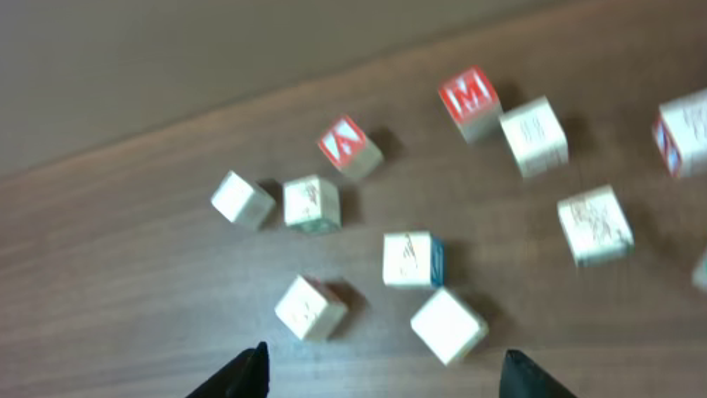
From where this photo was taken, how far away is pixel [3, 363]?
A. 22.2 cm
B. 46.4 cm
B. 46.4 cm
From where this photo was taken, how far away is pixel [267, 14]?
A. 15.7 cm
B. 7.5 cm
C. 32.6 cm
C. 32.6 cm
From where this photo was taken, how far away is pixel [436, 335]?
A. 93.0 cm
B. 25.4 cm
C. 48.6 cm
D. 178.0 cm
B. 25.4 cm
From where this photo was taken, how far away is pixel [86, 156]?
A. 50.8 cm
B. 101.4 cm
A. 50.8 cm
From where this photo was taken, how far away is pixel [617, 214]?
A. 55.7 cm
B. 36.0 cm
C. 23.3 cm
C. 23.3 cm
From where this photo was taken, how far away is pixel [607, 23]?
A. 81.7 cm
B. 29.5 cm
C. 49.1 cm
B. 29.5 cm
